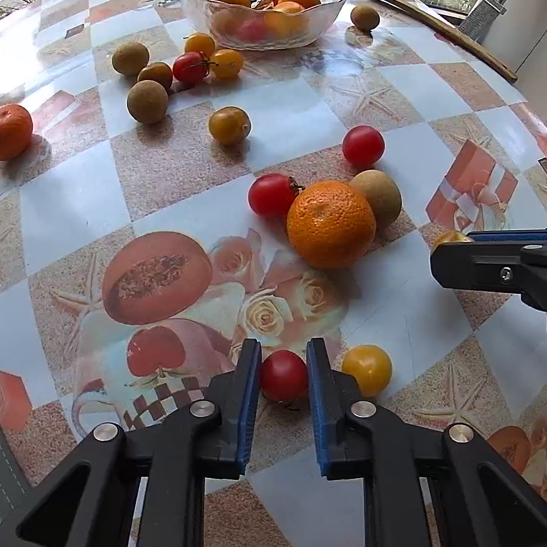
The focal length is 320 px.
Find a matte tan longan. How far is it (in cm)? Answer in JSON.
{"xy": [376, 196], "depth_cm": 13.8}
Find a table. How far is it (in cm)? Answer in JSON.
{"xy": [323, 119], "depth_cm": 17.8}
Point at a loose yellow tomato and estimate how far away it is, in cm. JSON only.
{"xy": [367, 369], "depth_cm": 11.7}
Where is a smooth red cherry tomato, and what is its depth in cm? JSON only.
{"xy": [282, 374], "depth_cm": 11.3}
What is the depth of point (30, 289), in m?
0.123
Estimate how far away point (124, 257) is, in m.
0.136
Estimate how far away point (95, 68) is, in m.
0.178
